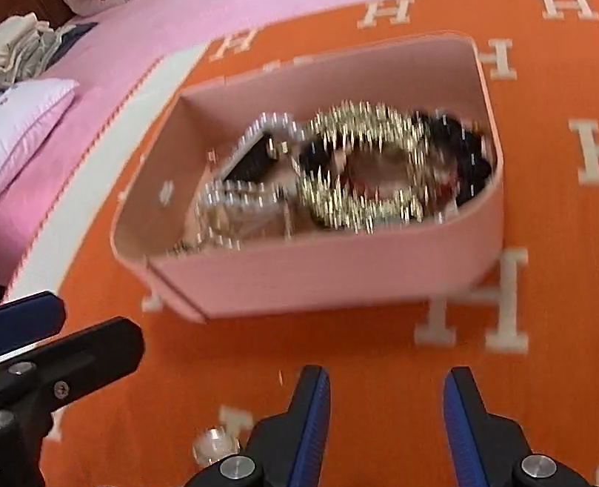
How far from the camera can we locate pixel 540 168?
0.622 ft

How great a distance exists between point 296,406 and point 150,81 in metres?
0.421

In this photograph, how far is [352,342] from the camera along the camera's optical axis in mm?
176

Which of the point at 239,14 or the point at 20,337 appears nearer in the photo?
the point at 20,337

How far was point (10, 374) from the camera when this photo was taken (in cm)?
9.5

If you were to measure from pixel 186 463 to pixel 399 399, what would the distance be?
94mm

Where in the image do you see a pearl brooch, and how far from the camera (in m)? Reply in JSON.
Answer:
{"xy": [209, 439], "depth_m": 0.168}

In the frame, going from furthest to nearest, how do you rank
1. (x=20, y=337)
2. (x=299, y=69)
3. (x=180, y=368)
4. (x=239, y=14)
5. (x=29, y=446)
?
(x=239, y=14) > (x=299, y=69) > (x=180, y=368) > (x=20, y=337) > (x=29, y=446)

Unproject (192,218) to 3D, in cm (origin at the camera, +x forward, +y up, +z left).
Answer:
(25.9, 1.5, 6.3)

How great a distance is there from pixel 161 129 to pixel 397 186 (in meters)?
0.136

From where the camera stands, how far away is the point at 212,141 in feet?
0.921

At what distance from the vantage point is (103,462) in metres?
0.188

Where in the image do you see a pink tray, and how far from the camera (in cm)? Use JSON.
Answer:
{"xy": [335, 273], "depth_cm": 16.7}

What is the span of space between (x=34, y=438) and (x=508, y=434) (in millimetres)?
106

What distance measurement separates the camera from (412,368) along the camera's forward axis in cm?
16.0

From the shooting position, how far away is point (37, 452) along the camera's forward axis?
3.27 inches

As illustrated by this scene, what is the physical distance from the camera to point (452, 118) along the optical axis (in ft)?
0.648

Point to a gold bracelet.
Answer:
(365, 176)

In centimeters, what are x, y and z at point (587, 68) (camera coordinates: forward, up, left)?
(21.9, 11.0, -16.7)

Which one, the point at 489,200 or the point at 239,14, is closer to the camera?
the point at 489,200
